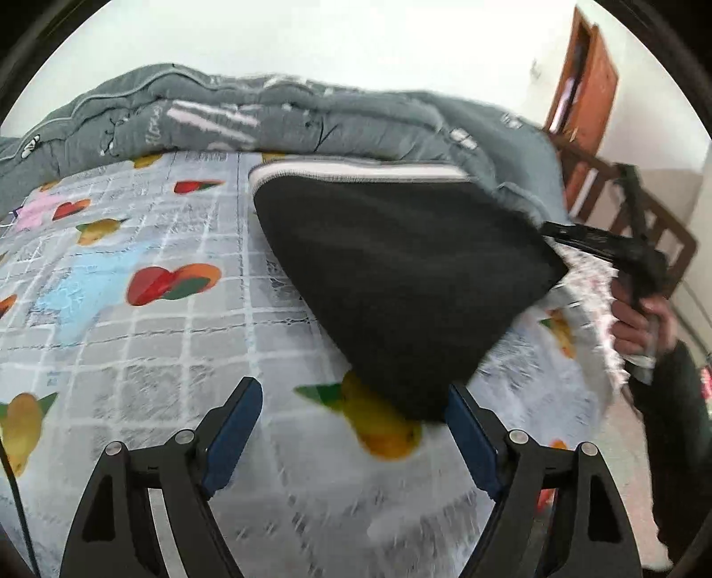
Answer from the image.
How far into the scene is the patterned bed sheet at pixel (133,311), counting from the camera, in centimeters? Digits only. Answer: 15.8
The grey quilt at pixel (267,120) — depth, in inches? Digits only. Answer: 15.1
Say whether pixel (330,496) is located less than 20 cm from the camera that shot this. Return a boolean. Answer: true
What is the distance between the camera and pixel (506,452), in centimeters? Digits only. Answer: 6.7
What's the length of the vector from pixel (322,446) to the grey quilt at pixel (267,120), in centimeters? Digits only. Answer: 49.4
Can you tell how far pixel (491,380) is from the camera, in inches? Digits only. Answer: 7.6
